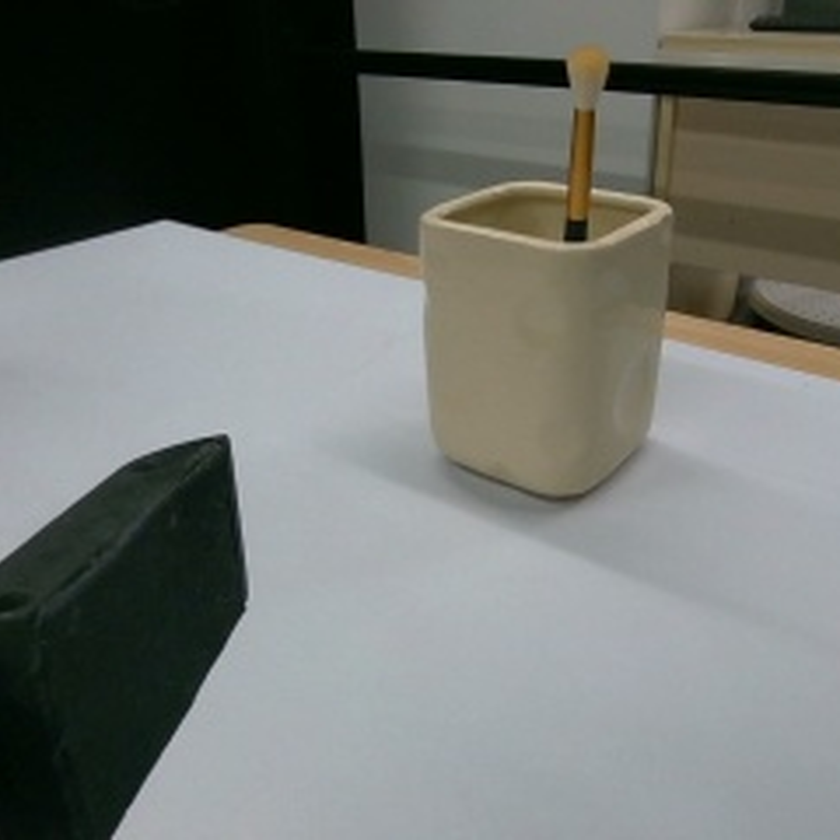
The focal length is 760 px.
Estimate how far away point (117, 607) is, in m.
0.067
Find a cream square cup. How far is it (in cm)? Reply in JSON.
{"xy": [544, 323], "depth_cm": 26.4}
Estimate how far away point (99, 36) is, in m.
1.338
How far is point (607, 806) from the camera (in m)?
0.191
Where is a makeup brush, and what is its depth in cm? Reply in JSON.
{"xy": [589, 61], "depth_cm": 22.2}
